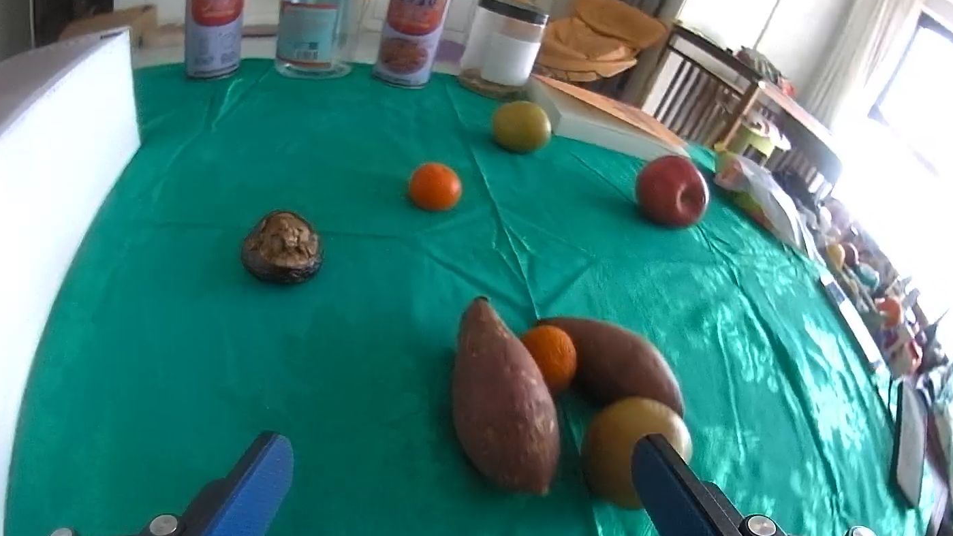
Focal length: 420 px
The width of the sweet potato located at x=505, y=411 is 38 mm.
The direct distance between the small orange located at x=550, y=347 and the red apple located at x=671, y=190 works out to 227 mm.
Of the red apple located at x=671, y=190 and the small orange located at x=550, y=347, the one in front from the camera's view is the small orange.
